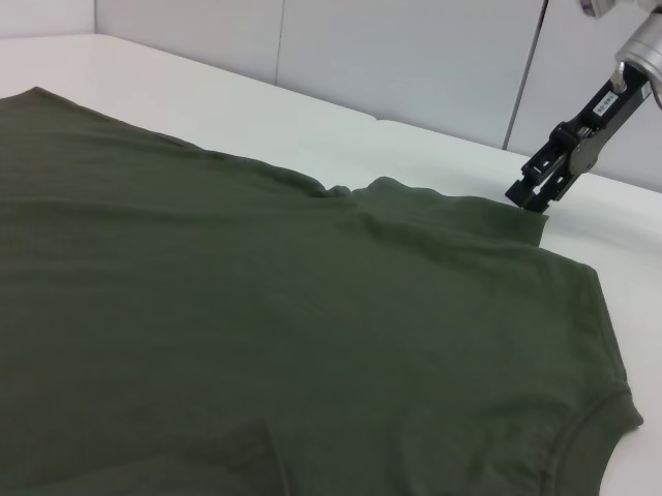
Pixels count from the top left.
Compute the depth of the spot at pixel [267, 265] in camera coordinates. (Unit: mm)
473

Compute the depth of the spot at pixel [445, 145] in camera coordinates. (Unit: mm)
844

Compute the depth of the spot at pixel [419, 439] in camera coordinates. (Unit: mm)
328

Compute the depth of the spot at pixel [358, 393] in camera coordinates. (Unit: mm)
354

